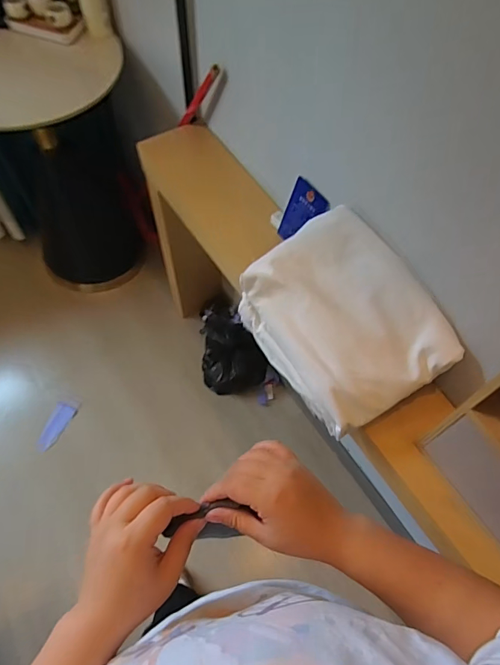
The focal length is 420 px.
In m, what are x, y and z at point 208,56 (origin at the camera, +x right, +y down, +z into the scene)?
(-0.098, -0.650, 1.218)

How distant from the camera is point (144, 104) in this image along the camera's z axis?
5.221 ft

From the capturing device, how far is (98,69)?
148.0cm

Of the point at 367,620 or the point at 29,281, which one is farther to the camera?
the point at 29,281

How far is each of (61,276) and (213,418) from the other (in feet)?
2.912

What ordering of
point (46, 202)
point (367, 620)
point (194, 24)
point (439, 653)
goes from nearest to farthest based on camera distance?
point (439, 653), point (367, 620), point (194, 24), point (46, 202)

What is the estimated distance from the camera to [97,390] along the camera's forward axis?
1.642 m

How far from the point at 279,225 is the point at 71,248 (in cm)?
105.3

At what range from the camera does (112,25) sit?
1.522 meters

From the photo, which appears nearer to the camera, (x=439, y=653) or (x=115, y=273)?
(x=439, y=653)

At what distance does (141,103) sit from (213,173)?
0.418 metres

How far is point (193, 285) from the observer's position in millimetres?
1713

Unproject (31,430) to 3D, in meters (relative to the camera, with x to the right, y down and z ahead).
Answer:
(-0.817, 0.386, 1.564)

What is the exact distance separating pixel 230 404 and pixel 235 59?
40.60 inches

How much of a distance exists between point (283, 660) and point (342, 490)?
1.392 meters

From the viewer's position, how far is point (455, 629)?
29.9cm

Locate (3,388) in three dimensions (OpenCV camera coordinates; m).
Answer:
(-0.976, 0.249, 1.701)

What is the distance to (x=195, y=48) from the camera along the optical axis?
4.053 feet

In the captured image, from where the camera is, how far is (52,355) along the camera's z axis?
179.0 cm

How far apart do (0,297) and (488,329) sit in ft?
6.541

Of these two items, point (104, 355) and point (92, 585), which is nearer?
point (92, 585)

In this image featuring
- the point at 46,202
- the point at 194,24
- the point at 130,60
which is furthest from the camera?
the point at 46,202

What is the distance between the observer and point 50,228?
5.829 ft
